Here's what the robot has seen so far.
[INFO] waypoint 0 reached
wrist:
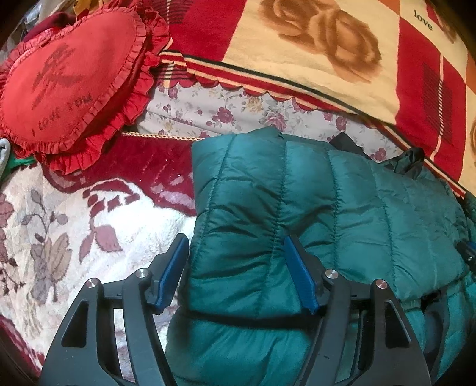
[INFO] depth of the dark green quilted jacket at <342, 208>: 11.5cm.
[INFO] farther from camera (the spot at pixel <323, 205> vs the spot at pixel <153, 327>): The spot at pixel <323, 205>.
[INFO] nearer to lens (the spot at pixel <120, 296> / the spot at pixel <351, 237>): The spot at pixel <120, 296>.
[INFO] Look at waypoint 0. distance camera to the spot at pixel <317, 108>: 21.5cm.
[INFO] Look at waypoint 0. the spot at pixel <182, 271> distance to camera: 9.7cm.
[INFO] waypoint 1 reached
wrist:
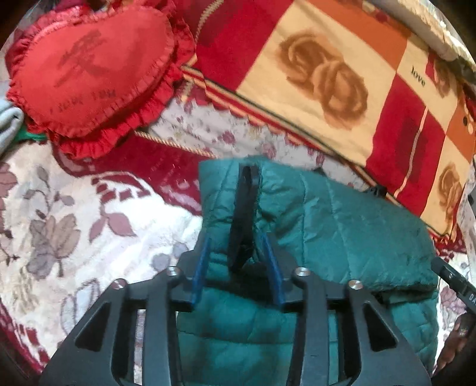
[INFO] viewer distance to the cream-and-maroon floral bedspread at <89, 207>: 21.2cm.
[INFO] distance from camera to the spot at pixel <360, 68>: 23.0cm.
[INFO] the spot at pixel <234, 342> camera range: 11.3cm.
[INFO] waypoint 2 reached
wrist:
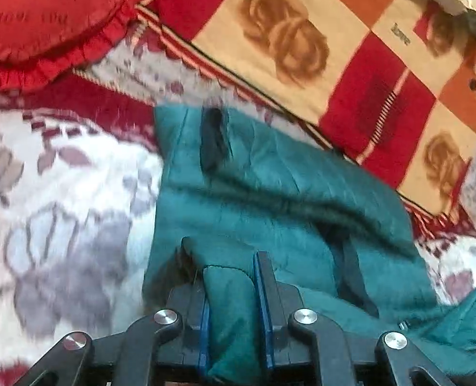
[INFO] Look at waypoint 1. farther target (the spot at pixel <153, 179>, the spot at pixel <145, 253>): The spot at pixel <153, 179>.
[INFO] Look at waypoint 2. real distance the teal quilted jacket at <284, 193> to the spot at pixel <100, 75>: 36.5cm.
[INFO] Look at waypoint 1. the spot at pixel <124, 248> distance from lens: 17.9cm.
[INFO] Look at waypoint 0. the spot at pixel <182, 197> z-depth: 19.4cm.
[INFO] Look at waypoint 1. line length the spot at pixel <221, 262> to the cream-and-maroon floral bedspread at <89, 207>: 22.0cm.
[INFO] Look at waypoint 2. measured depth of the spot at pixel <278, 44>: 48.5cm.
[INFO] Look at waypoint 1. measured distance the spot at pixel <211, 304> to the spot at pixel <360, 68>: 44.0cm.
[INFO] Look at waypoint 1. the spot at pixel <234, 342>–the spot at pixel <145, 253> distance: 12.9cm.
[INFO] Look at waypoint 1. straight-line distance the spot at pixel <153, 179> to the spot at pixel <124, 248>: 12.8cm.
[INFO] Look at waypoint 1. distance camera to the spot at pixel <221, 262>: 15.3cm.
